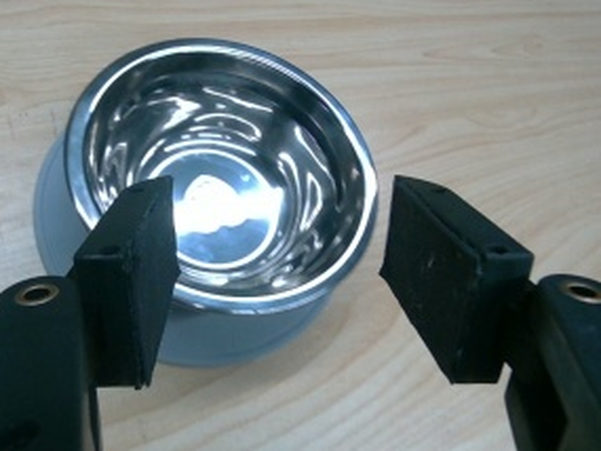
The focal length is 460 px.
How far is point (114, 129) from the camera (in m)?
0.208
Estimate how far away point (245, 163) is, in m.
0.250
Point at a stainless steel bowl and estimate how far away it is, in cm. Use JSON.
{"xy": [201, 112], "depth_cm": 23.7}
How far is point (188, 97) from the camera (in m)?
0.231
